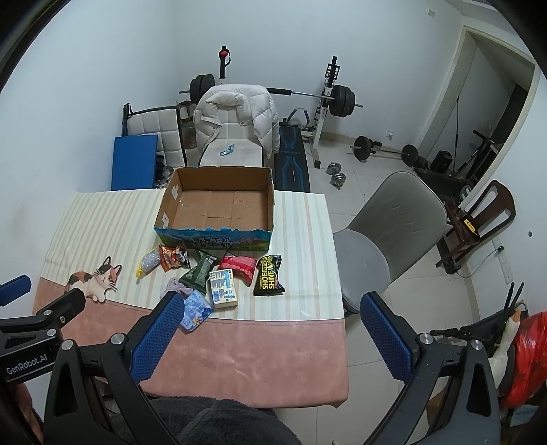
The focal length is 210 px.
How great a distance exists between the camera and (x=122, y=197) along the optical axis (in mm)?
660

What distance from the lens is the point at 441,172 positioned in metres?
2.171

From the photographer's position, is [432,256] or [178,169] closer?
[178,169]

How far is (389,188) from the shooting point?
0.809 meters

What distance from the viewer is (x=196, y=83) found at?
1321mm

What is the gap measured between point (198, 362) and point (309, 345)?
0.276 meters

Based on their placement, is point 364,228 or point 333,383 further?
point 364,228

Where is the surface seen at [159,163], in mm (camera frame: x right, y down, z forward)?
(-698, -418, 1105)

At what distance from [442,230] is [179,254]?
3.074 ft

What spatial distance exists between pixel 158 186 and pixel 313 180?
49.58 inches

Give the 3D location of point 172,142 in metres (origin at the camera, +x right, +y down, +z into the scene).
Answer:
(-0.593, -0.528, 1.062)

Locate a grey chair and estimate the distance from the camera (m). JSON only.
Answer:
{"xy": [386, 233], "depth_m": 0.898}

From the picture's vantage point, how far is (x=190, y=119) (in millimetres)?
1734

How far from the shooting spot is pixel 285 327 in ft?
1.595

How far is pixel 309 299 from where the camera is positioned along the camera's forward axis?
534 mm

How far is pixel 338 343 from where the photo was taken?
0.470 meters

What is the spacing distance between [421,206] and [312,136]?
1.587 metres

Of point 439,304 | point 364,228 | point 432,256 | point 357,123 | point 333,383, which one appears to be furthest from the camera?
point 357,123
